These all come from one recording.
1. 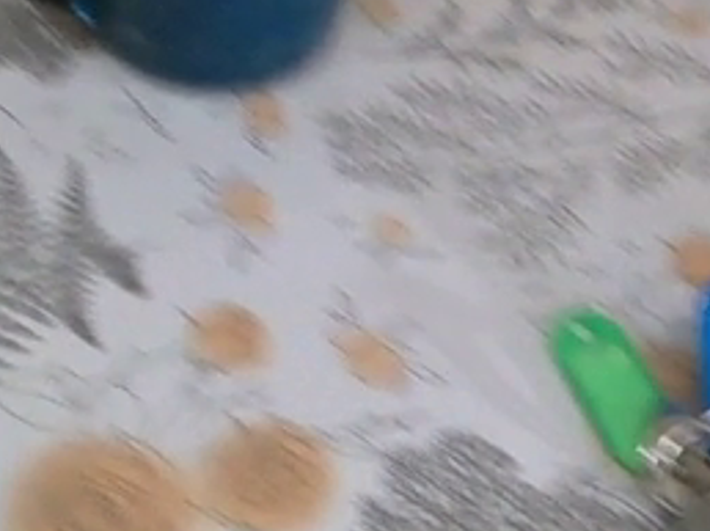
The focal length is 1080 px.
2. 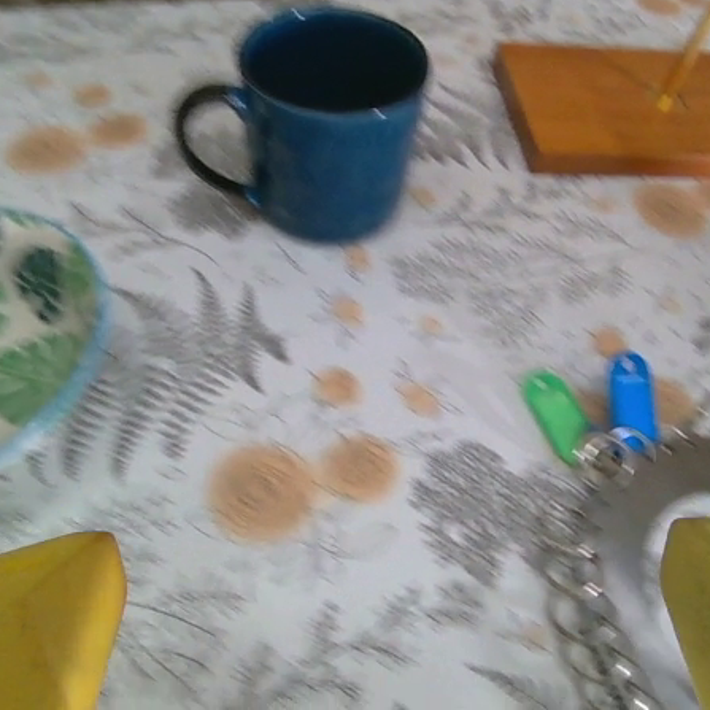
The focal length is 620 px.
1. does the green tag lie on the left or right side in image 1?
right
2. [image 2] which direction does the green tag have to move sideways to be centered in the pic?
left
